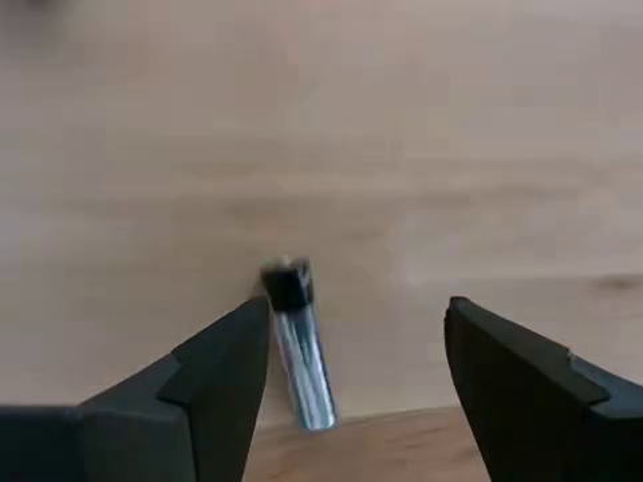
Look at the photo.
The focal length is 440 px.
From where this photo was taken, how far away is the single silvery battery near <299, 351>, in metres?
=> 0.134
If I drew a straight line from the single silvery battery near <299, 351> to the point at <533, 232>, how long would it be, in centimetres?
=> 9.2
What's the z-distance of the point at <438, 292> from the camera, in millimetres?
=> 147
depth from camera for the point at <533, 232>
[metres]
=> 0.153
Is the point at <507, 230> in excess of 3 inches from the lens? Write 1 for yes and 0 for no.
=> 1
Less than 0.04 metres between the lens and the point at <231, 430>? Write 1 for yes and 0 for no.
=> 0
